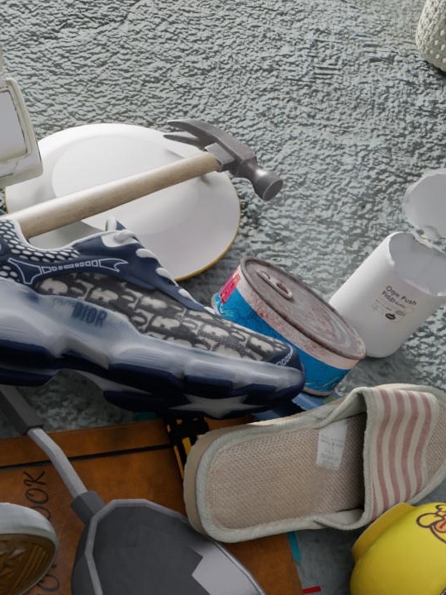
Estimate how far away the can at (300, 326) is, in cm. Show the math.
Opposite edges: (233, 270), (346, 374)
Physical span: about 13.0 cm
Span in pixels = sqrt((346 - 233)^2 + (374 - 270)^2) = 154 px
Focal length: about 760 px
Depth = focal length * physical span / span in pixels = 760 * 13.0 / 154 = 64.2 cm
